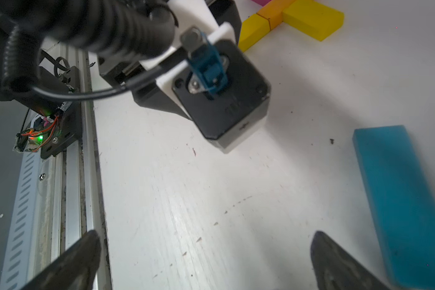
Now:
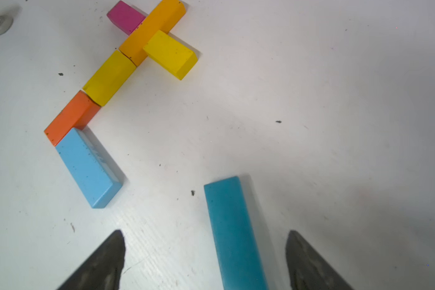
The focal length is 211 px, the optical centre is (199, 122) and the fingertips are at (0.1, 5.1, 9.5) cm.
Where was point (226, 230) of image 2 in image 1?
[384, 177]
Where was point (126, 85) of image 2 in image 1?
[256, 47]
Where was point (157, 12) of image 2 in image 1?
out of view
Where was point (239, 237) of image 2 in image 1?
[405, 185]
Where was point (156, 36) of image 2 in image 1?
[298, 1]
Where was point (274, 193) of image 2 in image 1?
out of view
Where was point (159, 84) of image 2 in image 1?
[294, 45]
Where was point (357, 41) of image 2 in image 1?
out of view
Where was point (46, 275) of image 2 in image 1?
[164, 185]
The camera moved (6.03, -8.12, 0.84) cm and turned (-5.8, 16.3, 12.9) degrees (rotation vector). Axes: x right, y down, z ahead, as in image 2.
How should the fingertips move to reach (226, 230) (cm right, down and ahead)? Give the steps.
In image 1: (384, 177)
Lens distortion: small
Without the rotation = (384, 177) rotated by (5.8, -16.3, -12.9) degrees = (300, 119)
Shift in y = 119 - 230 = -111 px
Pixels from centre = 119 - 122 = -3 px
Depth = (focal length × move down - pixels from centre × move ahead) / shift = (211 × (-8.12) - (-3) × 0.84) / (-111) = (-1713.32 - (-2.52)) / (-111) = -1710.8 / (-111) = 15.4 cm
Right of the camera ≈ 2.0 cm
Down from the camera ≈ 7.4 cm
Offset = (right, down, depth) - fingertips = (2.0, 7.4, 15.4) - (0.1, 5.1, 9.5) = (1.9, 2.3, 5.9) cm
Between the fingers? no
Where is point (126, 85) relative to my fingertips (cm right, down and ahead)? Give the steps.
In image 1: (256, 47)
Lens distortion: small
Without the rotation = (256, 47) rotated by (5.8, -16.3, -12.9) degrees = (175, 20)
Shift in y = 20 - 85 = -65 px
Pixels from centre = 20 - 122 = -102 px
Depth = (focal length × move down - pixels from centre × move ahead) / shift = (211 × (-8.12) - (-102) × 0.84) / (-65) = (-1713.32 - (-85.68)) / (-65) = -1627.64 / (-65) = 25.0 cm
Right of the camera ≈ -8.7 cm
Down from the camera ≈ -4.0 cm
Offset = (right, down, depth) - fingertips = (-8.7, -4.0, 25.0) - (0.1, 5.1, 9.5) = (-8.8, -9.1, 15.5) cm
Between the fingers? no
